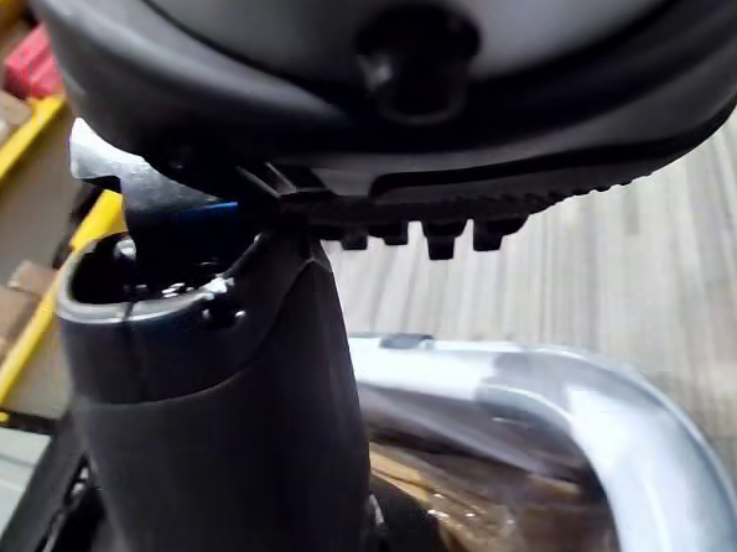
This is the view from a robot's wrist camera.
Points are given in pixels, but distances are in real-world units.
| the spot at (187, 470) distance from the spot at (419, 191) | 5.5 centimeters. |
| the spot at (187, 470) camera distance | 5.1 centimeters. |
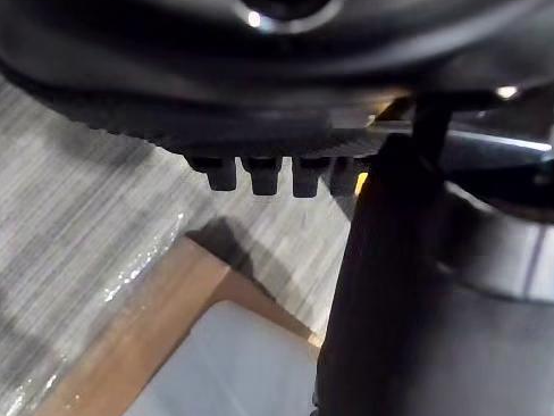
| the spot at (86, 50) distance from the spot at (244, 216) | 79.5 centimeters. |
| the spot at (5, 387) camera distance | 59.5 centimeters. |
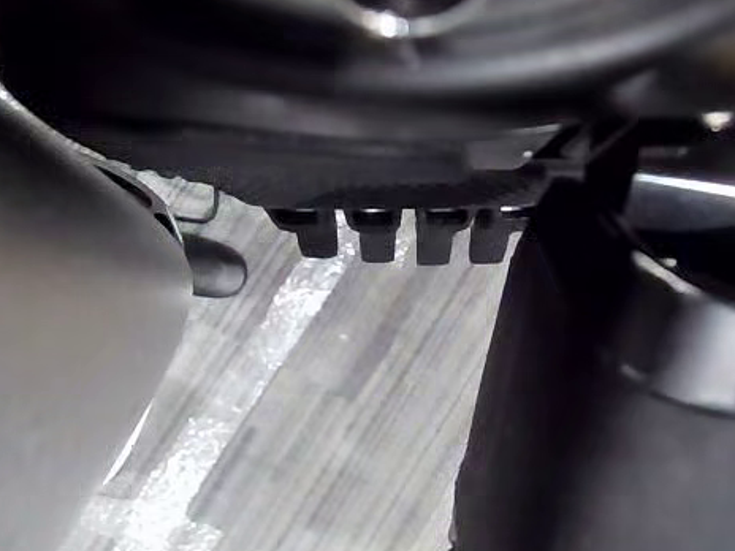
| the spot at (260, 440) distance from the spot at (278, 345) | 13.3 centimeters. |
| the spot at (279, 358) camera distance | 63.7 centimeters. |
